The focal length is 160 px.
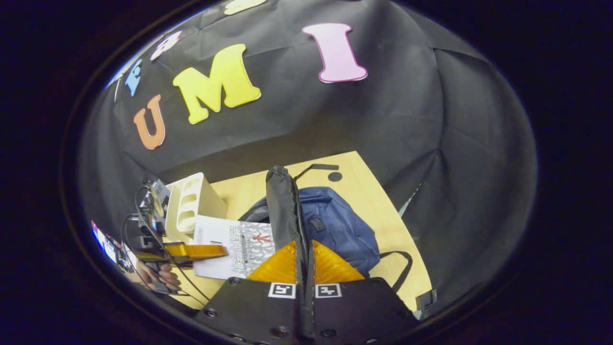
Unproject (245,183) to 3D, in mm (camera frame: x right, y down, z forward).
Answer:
(-274, -21, 719)

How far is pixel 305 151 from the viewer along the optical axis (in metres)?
0.683

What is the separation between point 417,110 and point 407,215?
30.10 inches

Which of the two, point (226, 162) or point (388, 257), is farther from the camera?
point (226, 162)

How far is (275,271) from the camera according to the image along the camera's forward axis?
9.0 cm

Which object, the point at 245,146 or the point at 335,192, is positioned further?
the point at 245,146

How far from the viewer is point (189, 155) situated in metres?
0.647

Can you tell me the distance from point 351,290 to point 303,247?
67 mm

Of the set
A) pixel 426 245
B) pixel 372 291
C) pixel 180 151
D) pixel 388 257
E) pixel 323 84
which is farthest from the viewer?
pixel 426 245

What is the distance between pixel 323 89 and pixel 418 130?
0.462m

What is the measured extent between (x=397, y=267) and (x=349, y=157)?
0.554m

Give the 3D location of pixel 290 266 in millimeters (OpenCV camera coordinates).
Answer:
(-9, 63, 97)

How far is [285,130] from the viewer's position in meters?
0.583

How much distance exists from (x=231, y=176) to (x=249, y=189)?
0.180m

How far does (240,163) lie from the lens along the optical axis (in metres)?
0.703

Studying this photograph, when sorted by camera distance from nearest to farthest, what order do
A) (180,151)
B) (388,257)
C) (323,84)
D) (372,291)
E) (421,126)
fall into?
1. (372,291)
2. (388,257)
3. (323,84)
4. (421,126)
5. (180,151)

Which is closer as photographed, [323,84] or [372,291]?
[372,291]

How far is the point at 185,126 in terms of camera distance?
53.6 cm

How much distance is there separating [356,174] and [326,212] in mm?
255

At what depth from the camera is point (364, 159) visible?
2.300 feet

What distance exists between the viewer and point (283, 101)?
1.620ft

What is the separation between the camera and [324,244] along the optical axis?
382mm

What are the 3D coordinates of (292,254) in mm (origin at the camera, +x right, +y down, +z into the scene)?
(-8, 60, 115)
